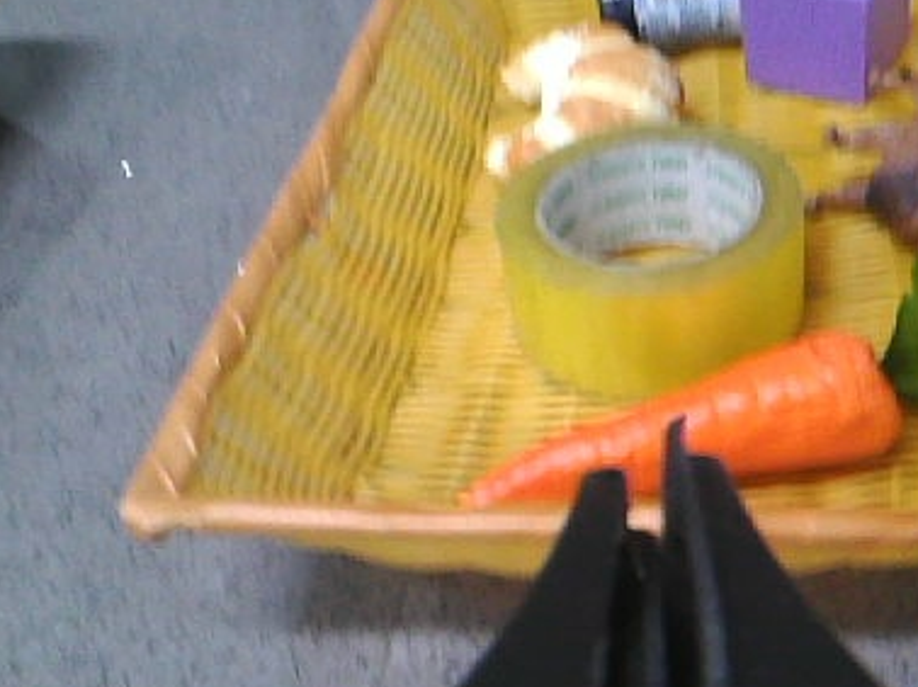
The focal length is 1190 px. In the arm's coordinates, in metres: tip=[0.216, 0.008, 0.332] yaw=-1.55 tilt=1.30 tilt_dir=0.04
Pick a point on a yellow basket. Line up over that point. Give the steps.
Yellow basket: at (299, 311)
Where the gripper would land: below the picture
Gap right in the picture ≈ -0.132 m
Gap up in the picture ≈ 0.233 m
Picture right, in the arm's axes = (cos(yaw), sin(yaw)) = (cos(-1.55), sin(-1.55)) = (0.021, -1.000)
Picture up, in the arm's axes = (-sin(yaw), cos(yaw)) = (1.000, 0.021)
Move = gap right * picture right + gap up * picture up = -0.132 * (0.021, -1.000) + 0.233 * (1.000, 0.021) = (0.230, 0.137) m
New position = tip + move = (0.216, 0.008) + (0.230, 0.137) = (0.446, 0.145) m
Length of the move = sqrt(0.230^2 + 0.137^2) = 0.268 m
Lined up before moving (within 0.02 m)? 0.268 >= 0.02, so no
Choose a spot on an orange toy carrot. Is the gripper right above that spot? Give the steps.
Orange toy carrot: at (715, 423)
Where the gripper would land: below the picture
Gap right in the picture ≈ 0.004 m
Gap up in the picture ≈ 0.182 m
Picture right, in the arm's axes = (cos(yaw), sin(yaw)) = (cos(-1.55), sin(-1.55)) = (0.021, -1.000)
Picture up, in the arm's axes = (-sin(yaw), cos(yaw)) = (1.000, 0.021)
Move = gap right * picture right + gap up * picture up = 0.004 * (0.021, -1.000) + 0.182 * (1.000, 0.021) = (0.182, 0.000) m
New position = tip + move = (0.216, 0.008) + (0.182, 0.000) = (0.398, 0.008) m
Length of the move = sqrt(0.182^2 + 0.000^2) = 0.182 m
Lined up (within 0.02 m)? 0.182 >= 0.02, so no
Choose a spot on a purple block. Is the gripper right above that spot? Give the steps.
Purple block: at (826, 3)
Where the gripper would land: below the picture
Gap right in the picture ≈ 0.064 m
Gap up in the picture ≈ 0.391 m
Picture right, in the arm's axes = (cos(yaw), sin(yaw)) = (cos(-1.55), sin(-1.55)) = (0.021, -1.000)
Picture up, in the arm's axes = (-sin(yaw), cos(yaw)) = (1.000, 0.021)
Move = gap right * picture right + gap up * picture up = 0.064 * (0.021, -1.000) + 0.391 * (1.000, 0.021) = (0.392, -0.056) m
New position = tip + move = (0.216, 0.008) + (0.392, -0.056) = (0.608, -0.048) m
Length of the move = sqrt(0.392^2 + (-0.056)^2) = 0.396 m
Lined up (within 0.02 m)? 0.396 >= 0.02, so no
